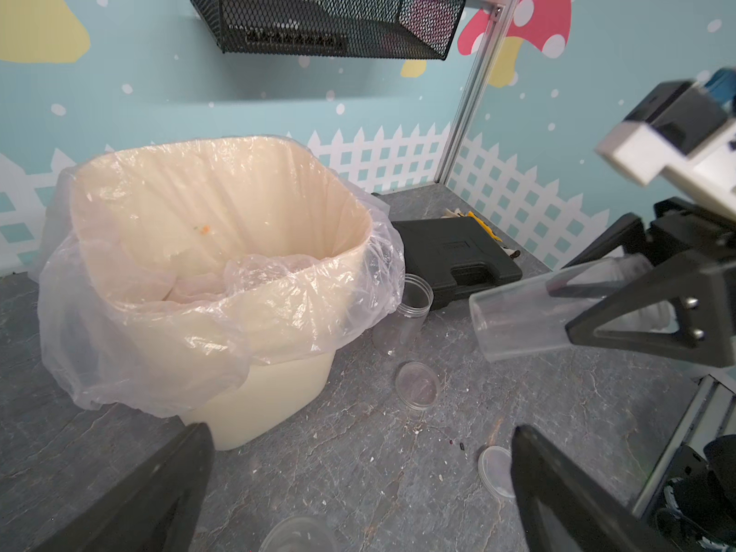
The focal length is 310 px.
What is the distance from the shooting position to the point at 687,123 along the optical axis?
16.7cm

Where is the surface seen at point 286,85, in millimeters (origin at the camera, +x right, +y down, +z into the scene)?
(-152, -334, 564)

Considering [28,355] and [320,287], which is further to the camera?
[28,355]

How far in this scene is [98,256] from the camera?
0.615 feet

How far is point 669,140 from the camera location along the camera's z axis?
0.172 m

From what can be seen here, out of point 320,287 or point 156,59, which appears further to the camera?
point 156,59

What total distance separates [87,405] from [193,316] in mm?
123

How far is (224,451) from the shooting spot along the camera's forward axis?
0.363 metres

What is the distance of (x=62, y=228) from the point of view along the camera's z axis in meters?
0.212

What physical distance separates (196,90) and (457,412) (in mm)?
623

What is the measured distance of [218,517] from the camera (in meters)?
0.323

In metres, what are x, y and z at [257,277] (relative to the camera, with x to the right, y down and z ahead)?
(-0.070, 0.001, 0.193)

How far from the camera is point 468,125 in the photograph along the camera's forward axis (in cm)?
87.5

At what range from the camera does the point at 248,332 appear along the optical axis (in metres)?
0.195

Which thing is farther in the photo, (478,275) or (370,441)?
(478,275)

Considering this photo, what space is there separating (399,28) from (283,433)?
644 mm

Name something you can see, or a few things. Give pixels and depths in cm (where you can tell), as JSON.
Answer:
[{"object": "clear lid", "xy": [417, 385]}, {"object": "grey table", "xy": [8, 382], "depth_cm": 36.3}, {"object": "open jar", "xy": [405, 317], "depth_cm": 42.3}, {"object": "black case", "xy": [452, 258], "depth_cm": 59.4}, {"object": "cream bin", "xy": [275, 397], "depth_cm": 32.2}]

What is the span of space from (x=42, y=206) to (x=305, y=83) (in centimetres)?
47.3
